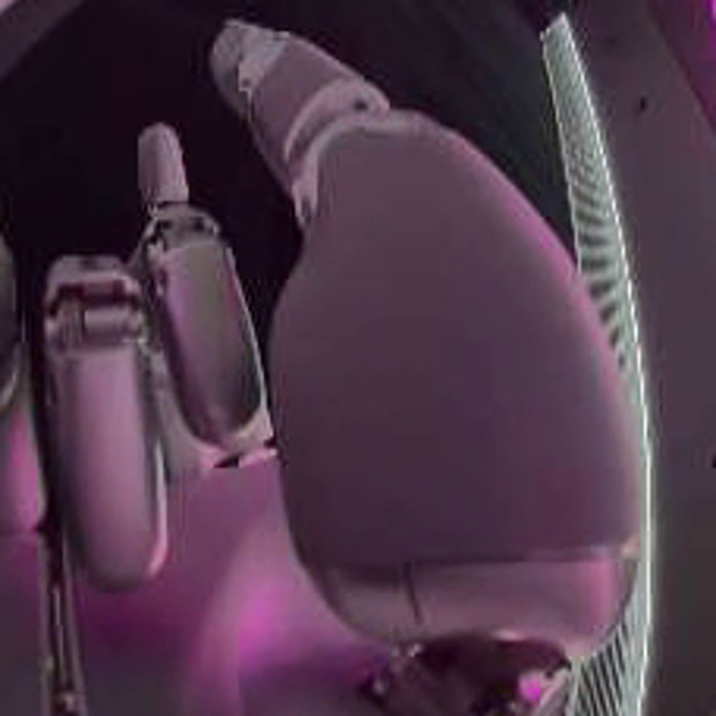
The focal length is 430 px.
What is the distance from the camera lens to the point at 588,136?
196.3 centimetres

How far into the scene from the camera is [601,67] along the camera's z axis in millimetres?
2030

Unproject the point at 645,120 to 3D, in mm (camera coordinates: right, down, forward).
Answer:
(1439, -801, 1697)

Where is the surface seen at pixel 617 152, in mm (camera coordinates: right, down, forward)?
(1305, -711, 1801)

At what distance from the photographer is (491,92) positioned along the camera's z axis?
1709 millimetres

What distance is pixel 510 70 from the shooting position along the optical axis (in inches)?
76.05

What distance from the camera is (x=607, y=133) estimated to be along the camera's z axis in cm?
188.4

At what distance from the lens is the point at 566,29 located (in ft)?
7.784

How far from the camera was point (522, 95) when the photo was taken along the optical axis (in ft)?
6.459

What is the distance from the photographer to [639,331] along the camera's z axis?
148.8 cm

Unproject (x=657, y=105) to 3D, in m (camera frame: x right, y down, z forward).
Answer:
(1.503, -0.848, 1.651)

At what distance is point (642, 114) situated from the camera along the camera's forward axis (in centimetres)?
171.8

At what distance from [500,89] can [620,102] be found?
72.3 centimetres
